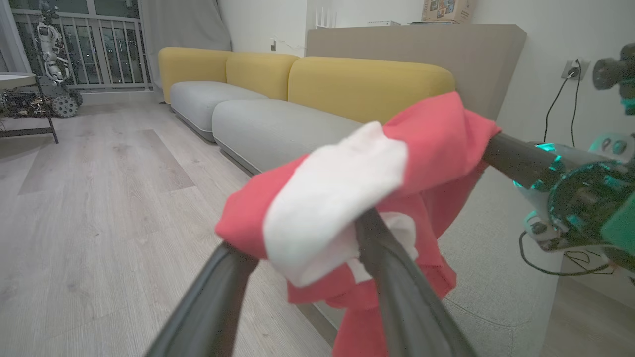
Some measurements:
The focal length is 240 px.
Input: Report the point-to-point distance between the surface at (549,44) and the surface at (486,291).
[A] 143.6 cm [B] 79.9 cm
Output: A
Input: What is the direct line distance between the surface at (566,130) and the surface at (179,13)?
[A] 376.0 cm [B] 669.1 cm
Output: A
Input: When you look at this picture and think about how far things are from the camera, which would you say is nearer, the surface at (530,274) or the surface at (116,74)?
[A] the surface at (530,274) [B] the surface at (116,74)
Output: A
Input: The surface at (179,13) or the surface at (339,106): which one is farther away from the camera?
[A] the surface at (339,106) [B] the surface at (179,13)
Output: B
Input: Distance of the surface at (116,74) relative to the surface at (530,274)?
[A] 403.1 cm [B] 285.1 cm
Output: A
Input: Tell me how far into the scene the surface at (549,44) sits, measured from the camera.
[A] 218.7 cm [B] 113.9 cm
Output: B
